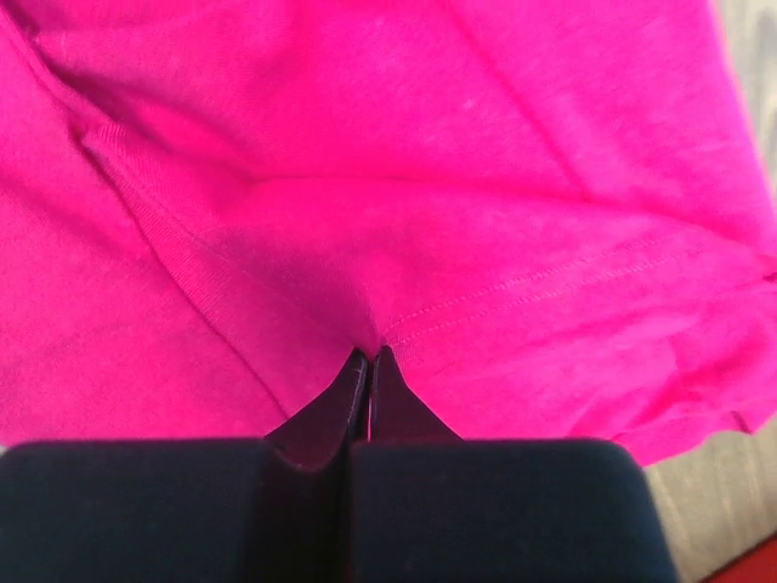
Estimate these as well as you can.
Left of the end effector or right of it, where's the magenta cloth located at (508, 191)? Format: JSON
Answer: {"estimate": "right"}
Tell me whether the jaws would still fall short of the magenta cloth once pushed 1 inch along their axis. Format: JSON
Answer: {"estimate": true}
